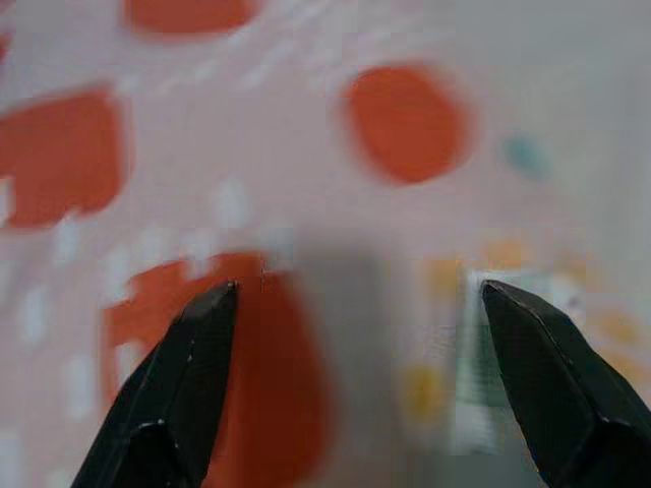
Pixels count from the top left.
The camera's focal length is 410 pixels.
pixel (135, 87) observed depth: 0.149m
depth of pixel (408, 399): 0.110m
range pixel (252, 202) to pixel (415, 287): 0.055m
closer: pixel (362, 72) or pixel (72, 219): Pixel (72, 219)
pixel (252, 202) observed depth: 0.127m
pixel (415, 287) depth (from camera): 0.119m
